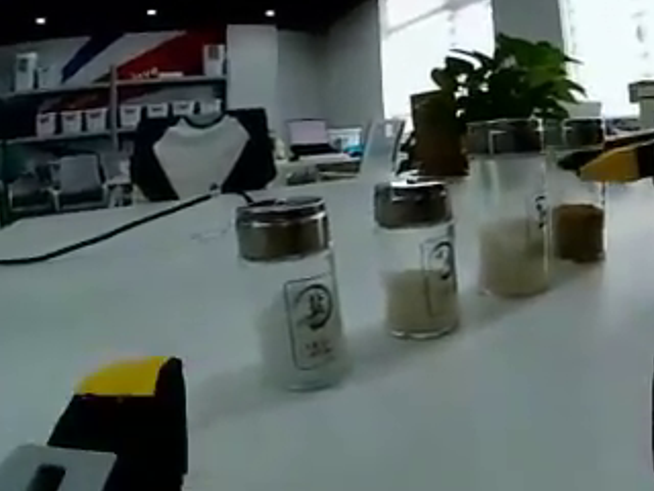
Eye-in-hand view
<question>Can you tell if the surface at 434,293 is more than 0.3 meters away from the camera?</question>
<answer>no</answer>
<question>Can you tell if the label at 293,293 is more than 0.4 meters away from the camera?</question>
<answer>no</answer>
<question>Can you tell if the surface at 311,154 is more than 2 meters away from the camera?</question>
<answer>yes</answer>
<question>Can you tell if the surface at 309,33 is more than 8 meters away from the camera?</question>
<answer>no</answer>
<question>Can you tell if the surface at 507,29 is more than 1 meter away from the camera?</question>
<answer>yes</answer>
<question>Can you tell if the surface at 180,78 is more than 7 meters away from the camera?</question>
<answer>no</answer>
